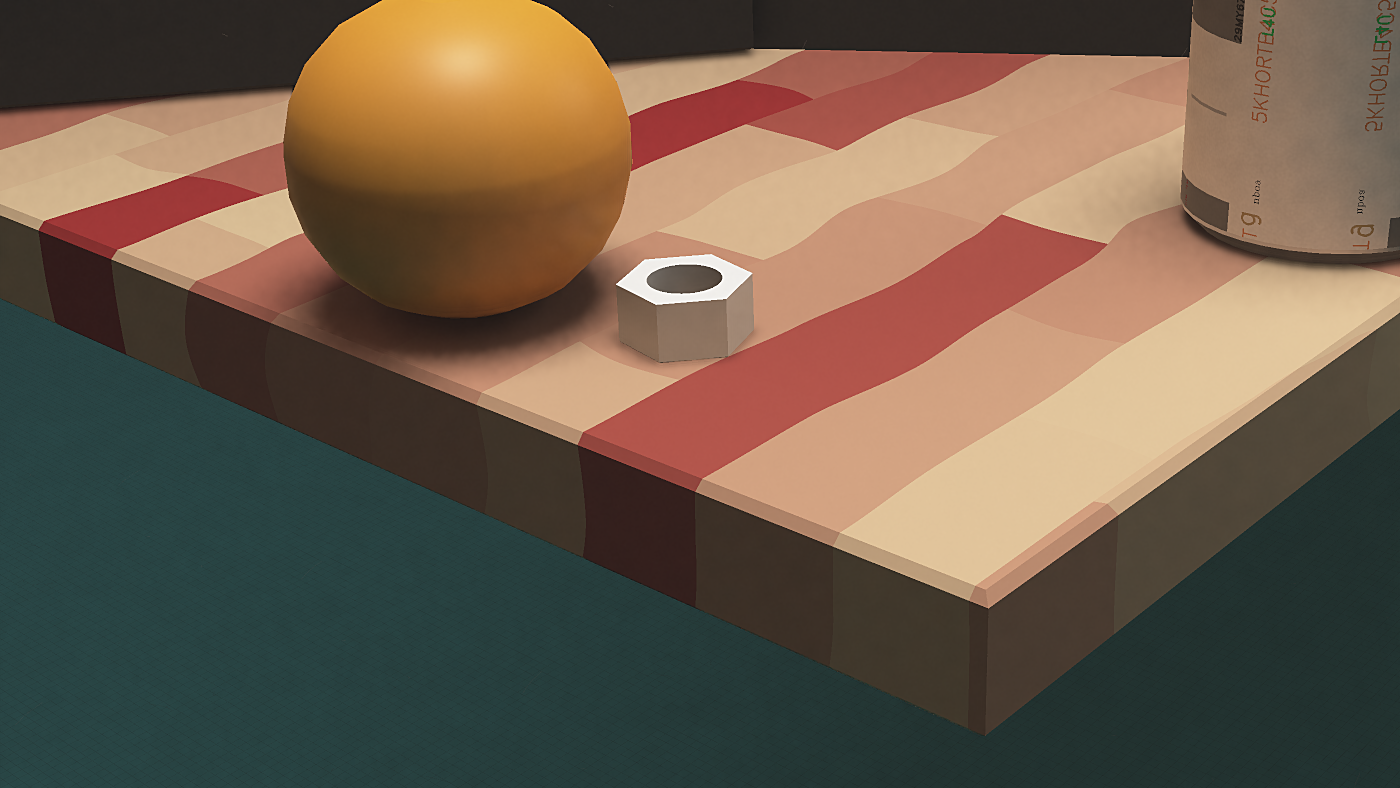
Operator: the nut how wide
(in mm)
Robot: 29 millimetres.
